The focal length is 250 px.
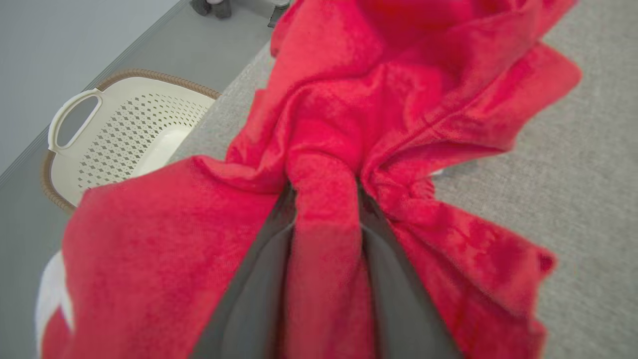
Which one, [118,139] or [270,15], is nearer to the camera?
[118,139]

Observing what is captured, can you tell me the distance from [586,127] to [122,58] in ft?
2.726

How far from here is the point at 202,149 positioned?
140 mm

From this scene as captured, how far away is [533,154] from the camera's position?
10.3 cm

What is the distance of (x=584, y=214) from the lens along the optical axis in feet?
0.303

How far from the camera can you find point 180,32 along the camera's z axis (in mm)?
699

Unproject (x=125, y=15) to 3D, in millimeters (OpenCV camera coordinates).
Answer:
(-415, -335, 499)

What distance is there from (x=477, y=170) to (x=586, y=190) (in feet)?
0.145

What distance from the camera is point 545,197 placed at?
0.096 meters

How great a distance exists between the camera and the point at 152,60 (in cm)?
65.3

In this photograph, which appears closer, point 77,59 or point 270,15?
point 77,59

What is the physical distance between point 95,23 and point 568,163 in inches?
28.68

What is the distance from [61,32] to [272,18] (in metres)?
0.459

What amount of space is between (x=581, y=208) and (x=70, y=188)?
0.594 m

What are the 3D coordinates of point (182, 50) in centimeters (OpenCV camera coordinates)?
(-39.3, -34.7, 68.5)

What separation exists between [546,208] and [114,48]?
2.459 ft

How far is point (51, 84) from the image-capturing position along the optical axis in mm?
458

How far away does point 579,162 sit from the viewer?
100 mm

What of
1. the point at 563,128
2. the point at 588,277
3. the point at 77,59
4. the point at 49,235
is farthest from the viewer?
the point at 49,235

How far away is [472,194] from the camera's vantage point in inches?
3.93

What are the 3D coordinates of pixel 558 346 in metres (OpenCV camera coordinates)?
(0.084, 0.061, 0.079)

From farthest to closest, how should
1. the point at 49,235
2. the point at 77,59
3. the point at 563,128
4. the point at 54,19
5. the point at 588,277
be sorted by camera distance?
the point at 49,235 > the point at 77,59 > the point at 54,19 > the point at 563,128 > the point at 588,277

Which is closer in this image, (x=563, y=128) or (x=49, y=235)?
(x=563, y=128)
